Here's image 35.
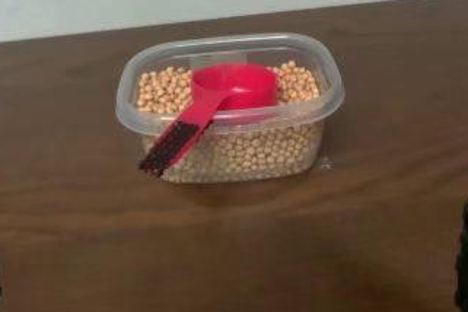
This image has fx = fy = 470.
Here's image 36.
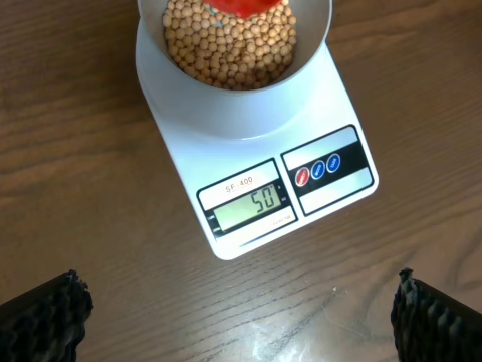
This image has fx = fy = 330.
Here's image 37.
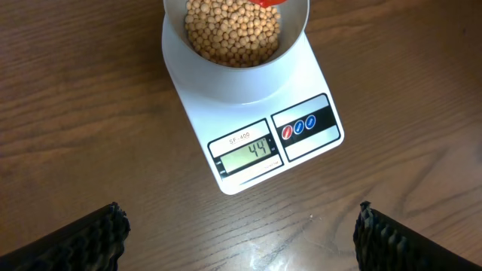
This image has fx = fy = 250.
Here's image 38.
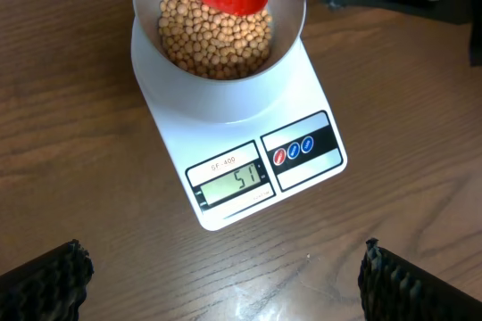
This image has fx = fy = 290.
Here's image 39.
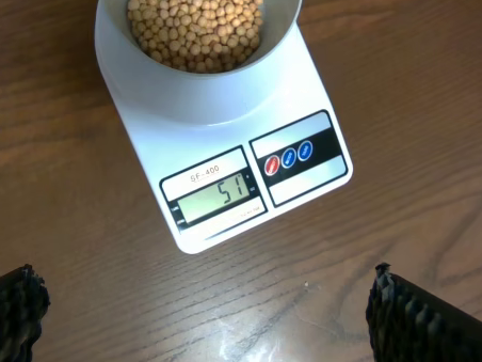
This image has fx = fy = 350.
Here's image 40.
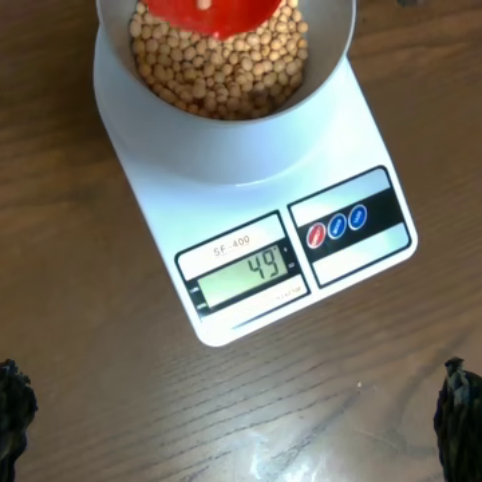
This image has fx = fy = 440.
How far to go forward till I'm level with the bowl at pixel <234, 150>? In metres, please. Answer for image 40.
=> 0.149
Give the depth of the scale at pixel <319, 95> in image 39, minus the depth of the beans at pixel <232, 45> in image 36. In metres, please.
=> 0.042
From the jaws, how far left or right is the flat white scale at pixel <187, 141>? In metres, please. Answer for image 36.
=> left by 0.042
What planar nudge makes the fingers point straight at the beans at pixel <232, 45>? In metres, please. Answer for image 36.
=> left by 0.007, up by 0.058
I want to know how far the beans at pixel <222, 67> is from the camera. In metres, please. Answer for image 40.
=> 0.226
